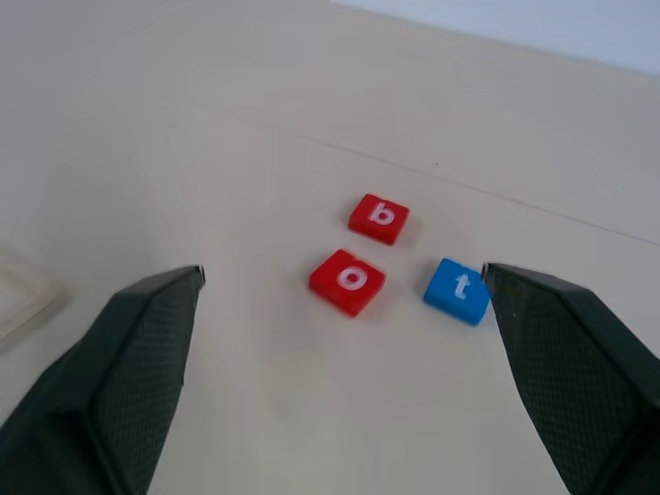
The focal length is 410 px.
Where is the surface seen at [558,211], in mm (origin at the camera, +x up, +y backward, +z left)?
(23, -268, -155)

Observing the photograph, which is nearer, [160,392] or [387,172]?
[160,392]

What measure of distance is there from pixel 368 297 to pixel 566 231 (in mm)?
145

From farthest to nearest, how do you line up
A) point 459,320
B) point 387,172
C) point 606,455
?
1. point 387,172
2. point 459,320
3. point 606,455

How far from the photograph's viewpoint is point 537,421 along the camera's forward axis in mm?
79

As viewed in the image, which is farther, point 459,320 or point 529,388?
point 459,320

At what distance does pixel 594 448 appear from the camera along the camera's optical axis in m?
0.064

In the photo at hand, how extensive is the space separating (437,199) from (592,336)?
8.43 inches

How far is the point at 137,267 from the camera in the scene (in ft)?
0.718

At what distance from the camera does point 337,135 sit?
31.9 cm

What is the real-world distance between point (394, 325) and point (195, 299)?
127mm

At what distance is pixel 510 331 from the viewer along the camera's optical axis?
90 millimetres

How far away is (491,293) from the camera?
3.97 inches

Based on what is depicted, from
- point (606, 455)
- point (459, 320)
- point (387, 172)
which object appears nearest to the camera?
point (606, 455)

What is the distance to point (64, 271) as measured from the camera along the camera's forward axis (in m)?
0.213

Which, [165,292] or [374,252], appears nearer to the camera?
[165,292]

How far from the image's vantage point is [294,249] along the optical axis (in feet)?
0.772

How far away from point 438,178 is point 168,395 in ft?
0.818

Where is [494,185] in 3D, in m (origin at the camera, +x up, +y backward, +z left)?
(0.044, -0.284, -0.119)

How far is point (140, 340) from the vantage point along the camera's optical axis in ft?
0.220

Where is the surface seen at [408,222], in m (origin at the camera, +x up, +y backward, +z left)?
(0.016, -0.254, -0.053)

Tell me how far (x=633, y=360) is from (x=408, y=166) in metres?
0.247
